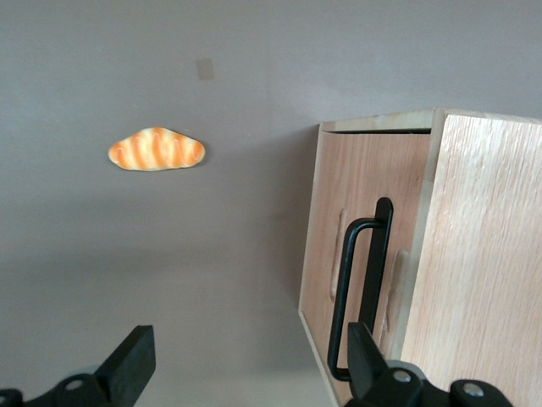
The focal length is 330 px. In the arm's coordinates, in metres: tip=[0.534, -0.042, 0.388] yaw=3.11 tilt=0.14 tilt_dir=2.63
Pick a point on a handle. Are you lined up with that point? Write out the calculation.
Handle: at (381, 225)
Going straight down, the gripper lands at: (234, 186)
Gap right in the picture ≈ 0.126 m
Gap up in the picture ≈ 0.006 m, after correcting for the viewing angle (in raw pixels, the point is below the landing spot)
Picture right, in the arm's axes = (cos(yaw), sin(yaw)) = (cos(3.11), sin(3.11)) = (-1.000, 0.032)
Picture up, in the arm's axes = (-sin(yaw), cos(yaw)) = (-0.032, -1.000)
Move = gap right × picture right + gap up × picture up = 0.126 × (-1.000, 0.032) + 0.006 × (-0.032, -1.000) = (-0.126, -0.002) m
New position = tip + move = (0.534, -0.042) + (-0.126, -0.002) = (0.408, -0.044) m
Distance to move = √((-0.126)² + (-0.002)²) = 0.126 m
Lined up (within 0.02 m)? 0.126 ≥ 0.02, so no
